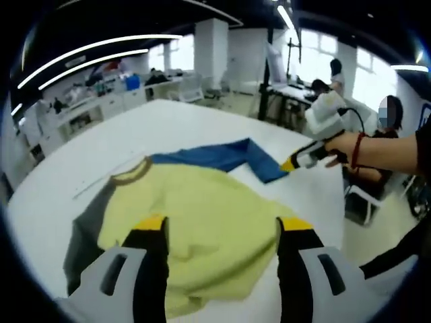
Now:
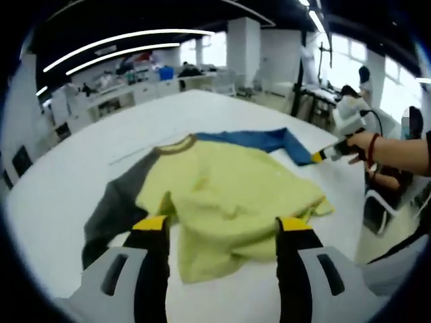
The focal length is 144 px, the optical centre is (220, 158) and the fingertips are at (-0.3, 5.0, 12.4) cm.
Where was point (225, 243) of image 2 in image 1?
[181, 287]
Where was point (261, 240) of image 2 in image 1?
[222, 280]
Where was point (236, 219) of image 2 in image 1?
[190, 261]
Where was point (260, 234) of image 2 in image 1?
[221, 273]
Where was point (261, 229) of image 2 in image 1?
[222, 267]
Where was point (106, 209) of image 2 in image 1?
[75, 249]
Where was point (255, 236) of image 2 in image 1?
[216, 276]
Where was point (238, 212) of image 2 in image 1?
[193, 253]
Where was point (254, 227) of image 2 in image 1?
[215, 266]
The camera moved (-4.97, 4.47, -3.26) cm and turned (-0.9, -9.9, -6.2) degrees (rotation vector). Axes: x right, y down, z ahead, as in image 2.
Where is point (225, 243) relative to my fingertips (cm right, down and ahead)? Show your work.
Match in image 1: (181, 287)
Lens distortion: too large to triangulate
Estimated depth ≈ 16.5 cm
Right of the camera ≈ 0.6 cm
Down from the camera ≈ 11.2 cm
Offset = (right, down, depth) - fingertips = (0.6, 11.2, 16.5) - (-0.3, 5.0, 12.4) = (0.9, 6.2, 4.1) cm
Between the fingers? no
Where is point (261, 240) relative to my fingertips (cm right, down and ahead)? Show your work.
Match in image 1: (222, 280)
Lens distortion: too large to triangulate
Estimated depth ≈ 17.4 cm
Right of the camera ≈ 5.8 cm
Down from the camera ≈ 11.8 cm
Offset = (right, down, depth) - fingertips = (5.8, 11.8, 17.4) - (-0.3, 5.0, 12.4) = (6.1, 6.8, 5.0) cm
Between the fingers? no
